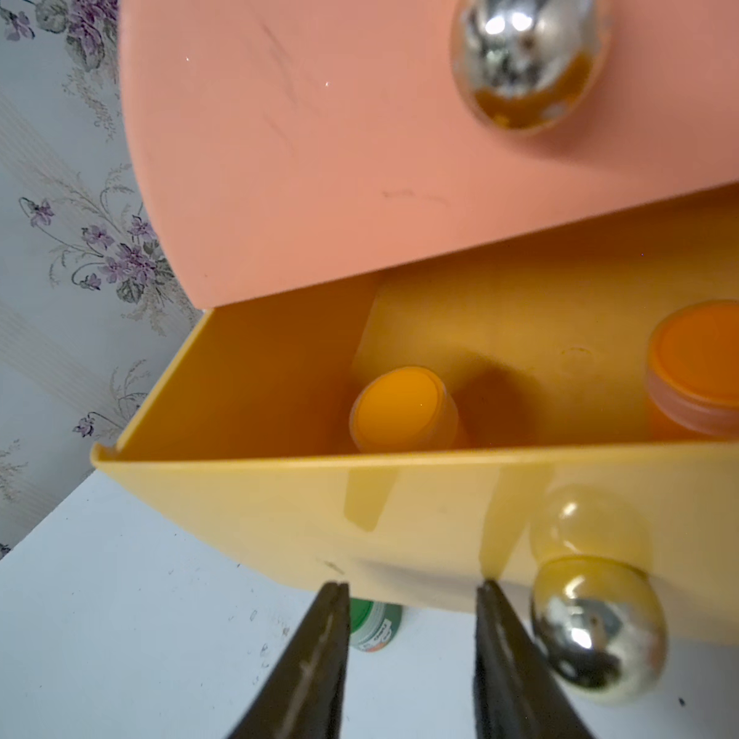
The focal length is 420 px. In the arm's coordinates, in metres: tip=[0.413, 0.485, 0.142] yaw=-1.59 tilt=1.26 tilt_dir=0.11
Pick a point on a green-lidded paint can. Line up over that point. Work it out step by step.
Green-lidded paint can: pixel (374, 617)
Going straight down, the gripper lands at: (515, 698)
Gap right in the picture ≈ -0.057 m
Gap up in the picture ≈ 0.029 m
Picture right, in the arm's axes = (cos(yaw), sin(yaw)) = (cos(-1.59), sin(-1.59)) = (-0.019, -1.000)
Picture up, in the arm's axes = (-sin(yaw), cos(yaw)) = (1.000, -0.019)
Move = gap right × picture right + gap up × picture up = -0.057 × (-0.019, -1.000) + 0.029 × (1.000, -0.019) = (0.030, 0.056) m
New position = tip + move = (0.413, 0.485) + (0.030, 0.056) = (0.443, 0.541) m
Length of the move = √(0.030² + 0.056²) = 0.064 m
Lined up before moving (within 0.02 m)? 0.064 ≥ 0.02, so no
